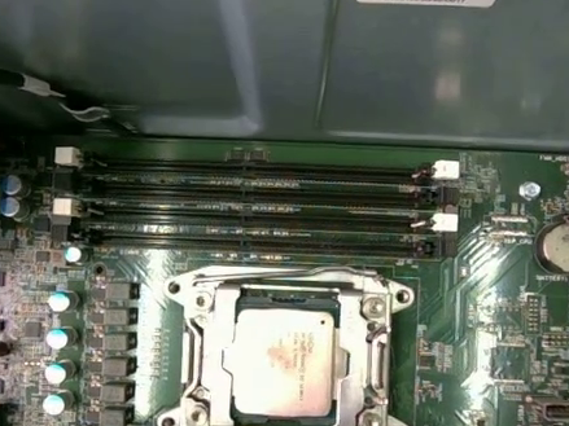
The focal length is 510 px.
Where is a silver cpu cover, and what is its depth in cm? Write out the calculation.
Location: (284, 360)
Edges: (183, 355), (387, 362)
Apparent span = √((387 - 183)² + (362 - 355)²) = 204 px
Physical span ≈ 8.2 cm
Distance = focal length · physical span / apparent span = 510 · 8.2 / 204 = 20.5 cm
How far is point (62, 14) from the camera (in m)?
0.13
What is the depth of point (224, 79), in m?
0.16
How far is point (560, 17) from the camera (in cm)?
11.6
